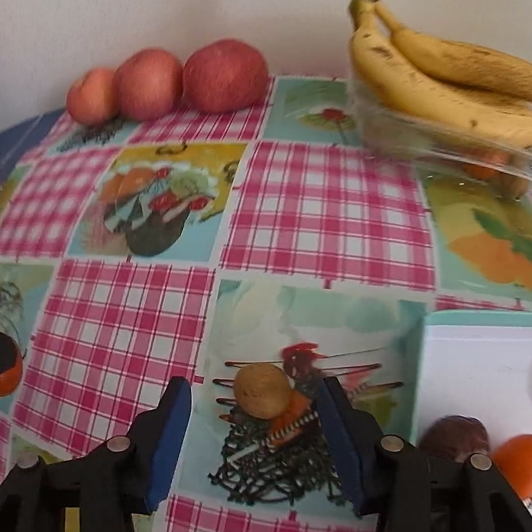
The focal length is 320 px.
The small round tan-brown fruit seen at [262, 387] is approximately 2.5 centimeters in width.
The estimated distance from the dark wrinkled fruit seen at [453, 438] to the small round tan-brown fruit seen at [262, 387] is 8.4 centimeters.
